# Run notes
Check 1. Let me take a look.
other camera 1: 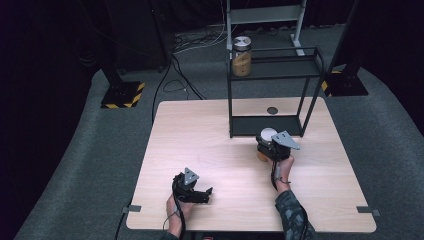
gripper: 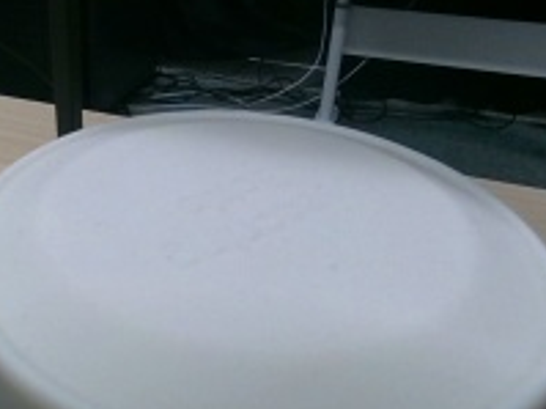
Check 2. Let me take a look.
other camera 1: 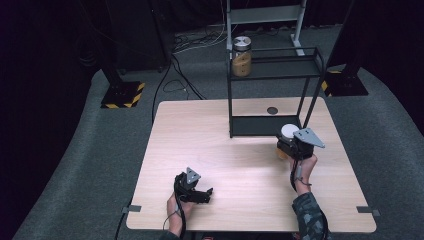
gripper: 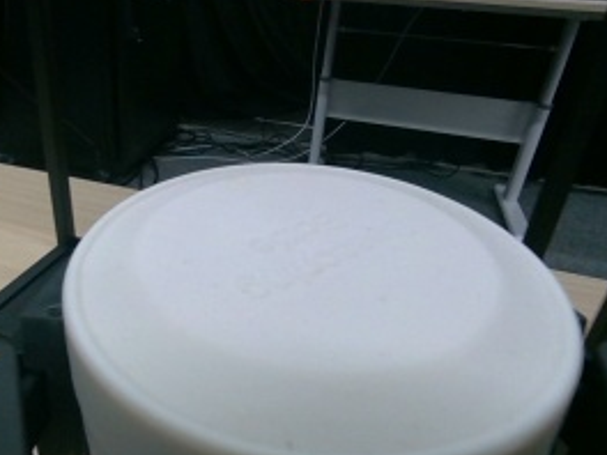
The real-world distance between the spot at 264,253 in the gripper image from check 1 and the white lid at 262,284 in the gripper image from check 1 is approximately 0.5 cm.
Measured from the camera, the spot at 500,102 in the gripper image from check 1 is 224.2 cm away.
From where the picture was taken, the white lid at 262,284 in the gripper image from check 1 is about 7.2 cm away.
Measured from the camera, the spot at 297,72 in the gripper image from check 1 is 229.4 cm away.
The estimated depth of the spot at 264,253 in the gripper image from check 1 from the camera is 7.6 cm.
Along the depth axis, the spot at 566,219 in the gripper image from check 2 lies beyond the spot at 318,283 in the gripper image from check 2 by 198.6 cm.
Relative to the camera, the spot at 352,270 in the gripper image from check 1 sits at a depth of 7.6 cm.
